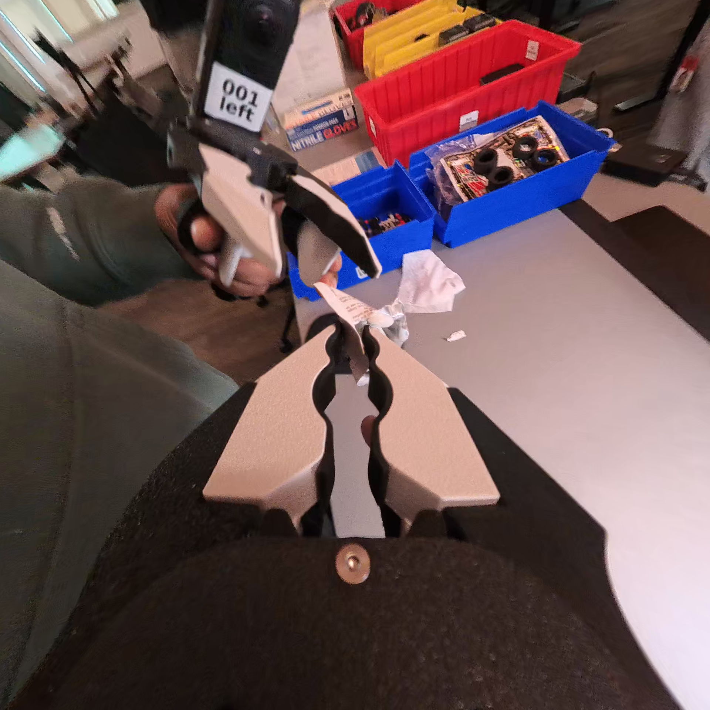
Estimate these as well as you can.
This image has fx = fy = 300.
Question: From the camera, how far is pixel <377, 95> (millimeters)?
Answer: 781mm.

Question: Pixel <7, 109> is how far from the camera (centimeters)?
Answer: Estimated at 321.1cm.

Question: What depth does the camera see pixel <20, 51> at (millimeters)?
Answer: The depth is 3930mm.

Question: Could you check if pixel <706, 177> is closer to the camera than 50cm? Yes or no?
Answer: No

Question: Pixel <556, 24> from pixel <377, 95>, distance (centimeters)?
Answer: About 312.6cm.

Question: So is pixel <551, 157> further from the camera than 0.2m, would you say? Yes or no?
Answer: Yes

